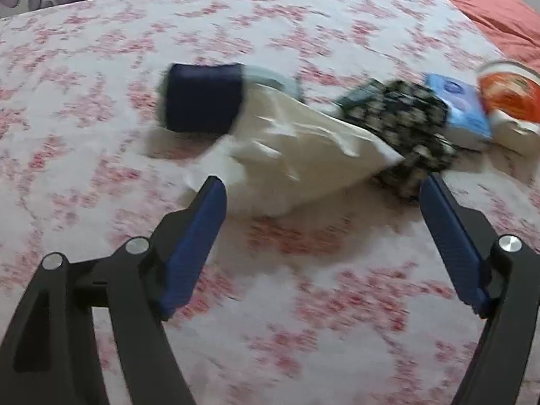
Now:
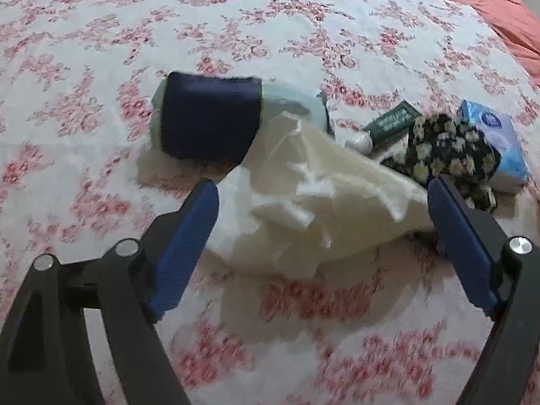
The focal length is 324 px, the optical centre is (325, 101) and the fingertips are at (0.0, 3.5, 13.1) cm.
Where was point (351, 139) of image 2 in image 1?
[323, 109]
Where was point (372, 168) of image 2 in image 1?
[331, 121]
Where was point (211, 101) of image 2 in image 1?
[203, 84]
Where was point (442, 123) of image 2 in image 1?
[397, 87]
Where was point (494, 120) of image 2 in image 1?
[457, 87]
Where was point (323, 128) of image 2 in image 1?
[293, 97]
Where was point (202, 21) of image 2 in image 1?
[196, 29]
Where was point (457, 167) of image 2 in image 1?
[407, 118]
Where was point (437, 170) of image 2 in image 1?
[388, 121]
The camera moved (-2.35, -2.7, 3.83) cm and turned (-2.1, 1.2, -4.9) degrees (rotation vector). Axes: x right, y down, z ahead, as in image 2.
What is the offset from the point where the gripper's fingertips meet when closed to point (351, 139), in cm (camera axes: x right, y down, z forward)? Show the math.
Match in image 1: (323, 109)
Lens distortion: small
Without the rotation = (323, 109) rotated by (2.1, -1.2, 4.9) degrees = (316, 97)
Parallax in y = 97 − 139 = -42 px
Pixels from centre = 97 − 101 = -4 px
Depth = (focal length × move down − pixels from centre × move ahead) ÷ parallax = (324 × (-2.7) − (-4) × 3.83) ÷ (-42) = (-874.8 − (-15.32)) ÷ (-42) = -859.48 ÷ (-42) = 20.5 cm
Right of the camera = (x − centre x) × depth ÷ focal length = (351 − 325) × 20.5 ÷ 324 = 1.6 cm
Down from the camera = (y − centre y) × depth ÷ focal length = (139 − 101) × 20.5 ÷ 324 = 2.4 cm
Offset = (right, down, depth) − fingertips = (1.6, 2.4, 20.5) − (0.0, 3.5, 13.1) = (1.6, -1.1, 7.4) cm
Between the fingers? no
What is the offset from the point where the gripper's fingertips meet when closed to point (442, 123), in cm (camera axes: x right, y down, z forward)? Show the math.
Match in image 1: (397, 87)
Lens distortion: small
Without the rotation = (397, 87) rotated by (2.1, -1.2, 4.9) degrees = (391, 81)
Parallax in x = 391 − 442 = -51 px
Pixels from centre = 391 − 325 = 66 px
Depth = (focal length × move right − pixels from centre × move ahead) ÷ parallax = (324 × (-2.35) − 66 × 3.83) ÷ (-51) = (-761.4 − 252.78) ÷ (-51) = -1014.18 ÷ (-51) = 19.9 cm
Right of the camera ≈ 7.5 cm
Down from the camera ≈ 1.4 cm
Offset = (right, down, depth) − fingertips = (7.5, 1.4, 19.9) − (0.0, 3.5, 13.1) = (7.5, -2.1, 6.8) cm
Between the fingers? no
